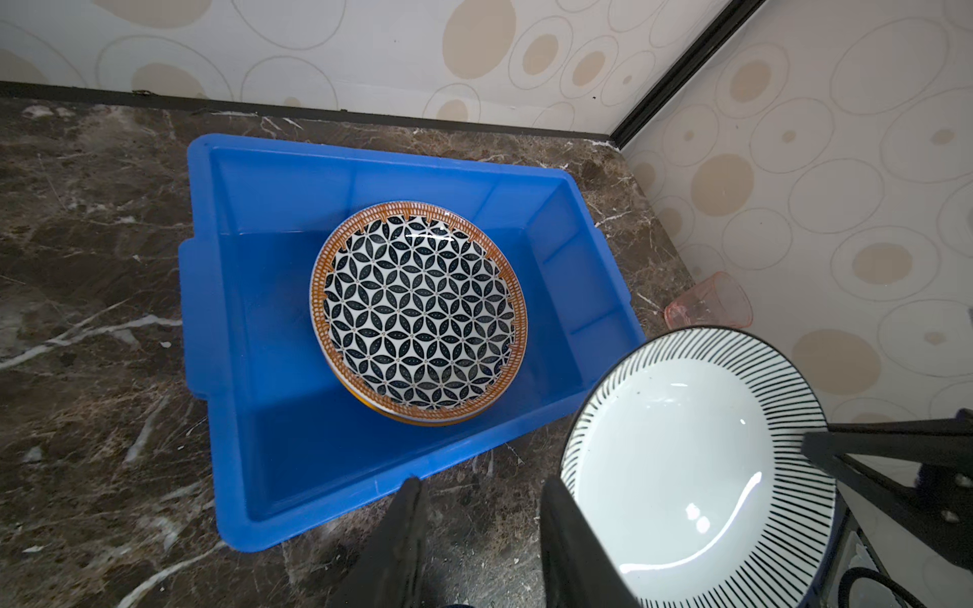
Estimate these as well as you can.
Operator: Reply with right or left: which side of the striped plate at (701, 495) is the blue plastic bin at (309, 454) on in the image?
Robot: Left
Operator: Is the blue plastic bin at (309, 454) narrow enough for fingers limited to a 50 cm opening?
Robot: Yep
